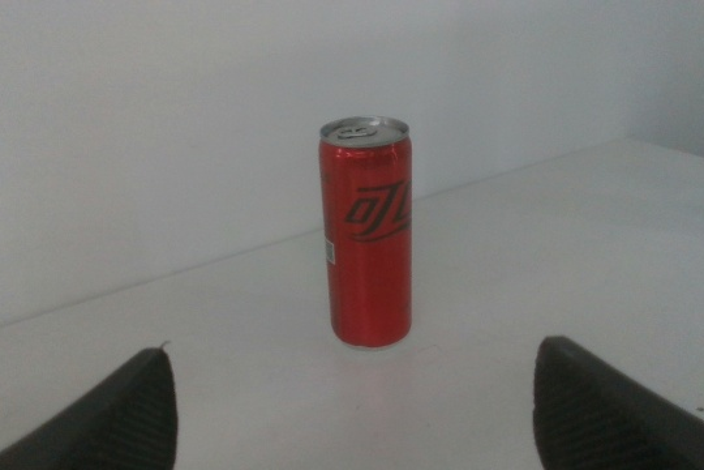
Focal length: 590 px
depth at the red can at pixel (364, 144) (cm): 32.3
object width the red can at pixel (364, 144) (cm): 5.2
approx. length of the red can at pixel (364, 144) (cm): 14.8
